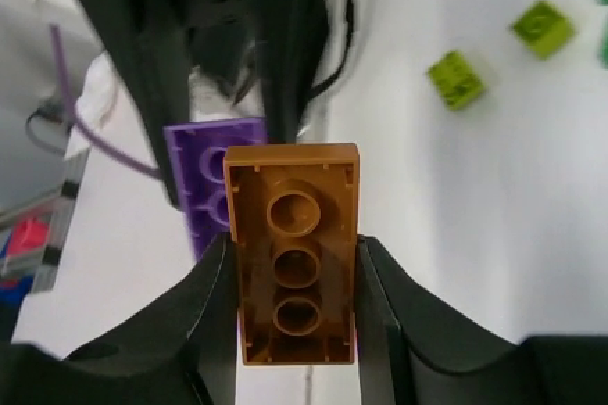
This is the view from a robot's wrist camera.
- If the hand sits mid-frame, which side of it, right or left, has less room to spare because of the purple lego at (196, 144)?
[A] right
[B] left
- [B]
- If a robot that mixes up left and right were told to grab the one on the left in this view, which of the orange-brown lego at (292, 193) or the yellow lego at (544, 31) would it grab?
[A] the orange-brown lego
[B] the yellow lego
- [B]
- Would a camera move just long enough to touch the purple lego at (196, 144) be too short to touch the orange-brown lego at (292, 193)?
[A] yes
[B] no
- [B]
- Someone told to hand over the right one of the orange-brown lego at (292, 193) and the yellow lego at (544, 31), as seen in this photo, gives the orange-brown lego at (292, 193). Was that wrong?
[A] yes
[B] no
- [A]
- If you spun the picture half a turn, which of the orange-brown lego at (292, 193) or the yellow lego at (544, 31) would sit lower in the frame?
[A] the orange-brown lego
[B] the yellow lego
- [B]
